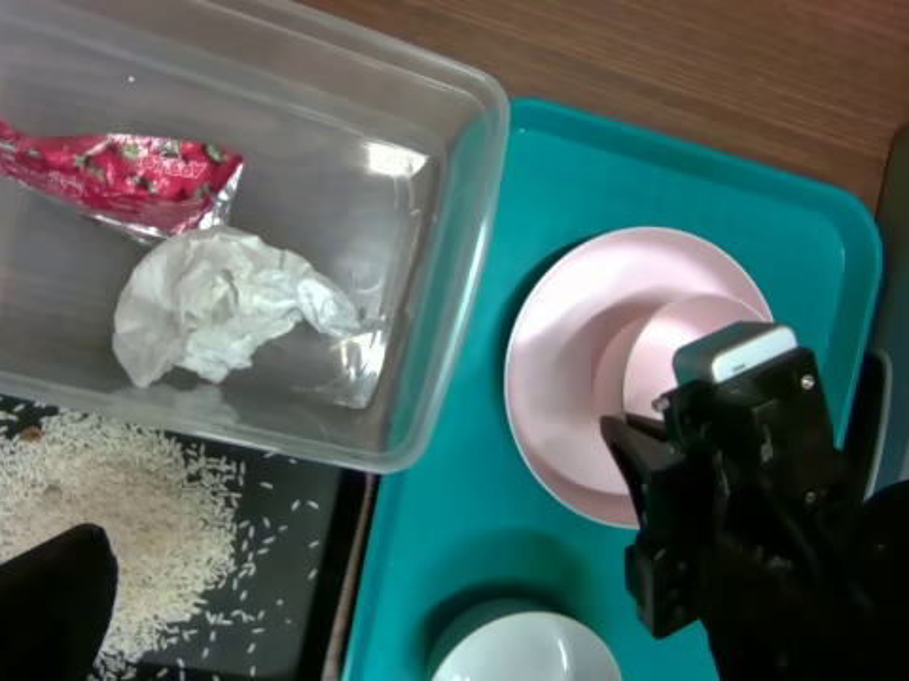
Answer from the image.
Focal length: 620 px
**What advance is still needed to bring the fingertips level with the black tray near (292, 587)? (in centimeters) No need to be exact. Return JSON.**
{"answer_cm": 19}

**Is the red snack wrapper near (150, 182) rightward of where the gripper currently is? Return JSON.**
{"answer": false}

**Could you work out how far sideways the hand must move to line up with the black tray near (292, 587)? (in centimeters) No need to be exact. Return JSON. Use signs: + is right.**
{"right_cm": -7}

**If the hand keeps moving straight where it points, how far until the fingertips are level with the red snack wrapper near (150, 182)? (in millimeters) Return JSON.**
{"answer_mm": 259}

